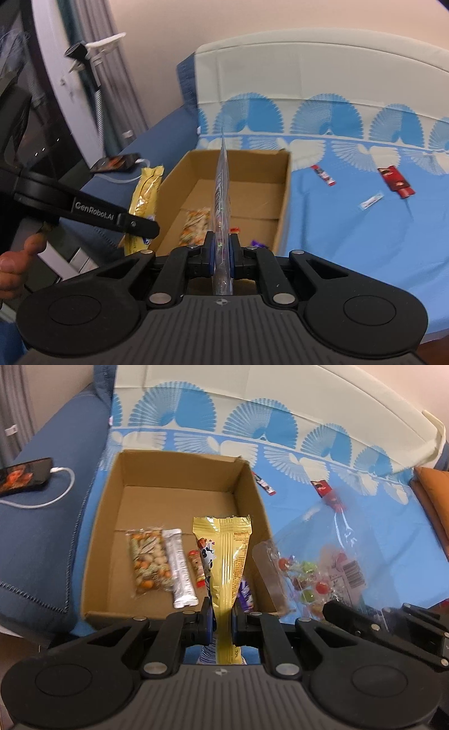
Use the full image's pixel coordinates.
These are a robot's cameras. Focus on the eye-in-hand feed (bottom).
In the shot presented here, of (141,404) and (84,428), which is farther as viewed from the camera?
(141,404)

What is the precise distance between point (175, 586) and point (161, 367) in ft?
1.976

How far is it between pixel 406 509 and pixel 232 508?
2.912 feet

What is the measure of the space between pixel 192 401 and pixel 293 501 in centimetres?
42.3

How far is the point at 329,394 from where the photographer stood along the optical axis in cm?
60.2

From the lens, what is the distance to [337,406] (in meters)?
0.636

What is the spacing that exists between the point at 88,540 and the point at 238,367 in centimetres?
62.8

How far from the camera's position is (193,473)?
47.8 cm

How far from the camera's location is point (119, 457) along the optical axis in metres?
0.396

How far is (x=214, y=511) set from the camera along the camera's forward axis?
0.496m

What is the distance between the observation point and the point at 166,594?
1.197 feet

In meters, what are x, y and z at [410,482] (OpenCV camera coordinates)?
(1.076, -0.373, 0.930)

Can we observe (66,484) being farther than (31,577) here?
Yes

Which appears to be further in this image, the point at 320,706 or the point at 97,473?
the point at 97,473

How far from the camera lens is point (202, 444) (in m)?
0.625

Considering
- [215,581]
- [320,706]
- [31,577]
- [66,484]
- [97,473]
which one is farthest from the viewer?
[97,473]

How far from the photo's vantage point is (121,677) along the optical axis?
5.2cm

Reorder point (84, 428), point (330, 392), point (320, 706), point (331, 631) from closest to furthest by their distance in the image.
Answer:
point (320, 706), point (331, 631), point (84, 428), point (330, 392)

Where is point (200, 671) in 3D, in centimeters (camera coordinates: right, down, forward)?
(-0.7, 3.6, 5.9)

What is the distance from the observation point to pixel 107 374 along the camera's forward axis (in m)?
0.445

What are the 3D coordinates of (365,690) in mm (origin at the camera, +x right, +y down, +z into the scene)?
(38, 38, 42)

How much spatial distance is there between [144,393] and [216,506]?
42.0 centimetres

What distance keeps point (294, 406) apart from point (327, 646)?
2.575 ft
